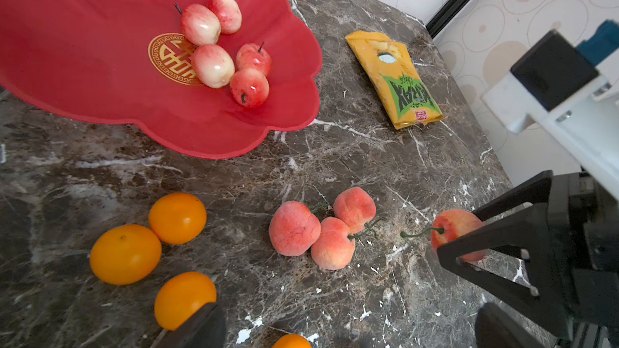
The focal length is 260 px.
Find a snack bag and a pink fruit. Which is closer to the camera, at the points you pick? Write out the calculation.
Snack bag: at (410, 104), depth ≈ 44.0 cm
Pink fruit: at (294, 225), depth ≈ 20.7 cm
Depths: 20.7 < 44.0
Closer: pink fruit
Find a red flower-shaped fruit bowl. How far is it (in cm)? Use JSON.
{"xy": [86, 48], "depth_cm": 20.4}
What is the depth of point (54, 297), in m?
0.146
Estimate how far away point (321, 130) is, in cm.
32.0
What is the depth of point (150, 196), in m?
0.192
